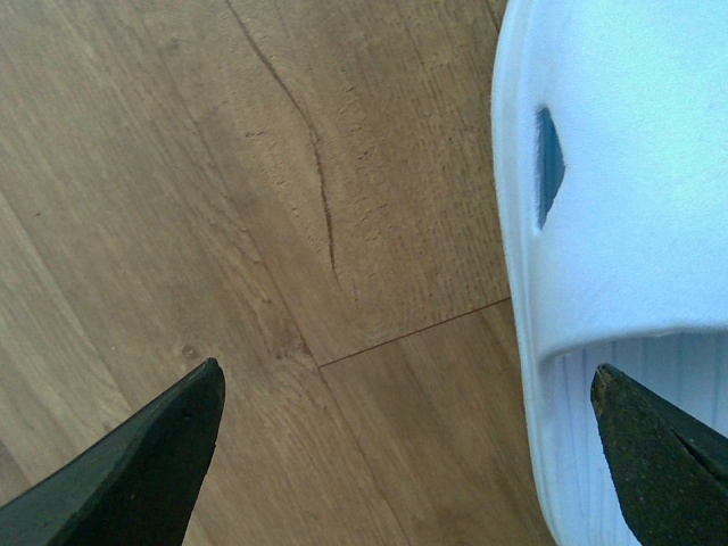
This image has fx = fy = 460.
<question>in the cam frame, jaws up or down toward the thin dark crack near (325, 203)</question>
<answer>Up, as the camera sees it.</answer>
<question>What's the remaining forward stroke to the thin dark crack near (325, 203)?</question>
<answer>That'd be 75 mm.</answer>
<question>How far should you strafe to line up with the thin dark crack near (325, 203)?</question>
<answer>22 mm to the left.</answer>
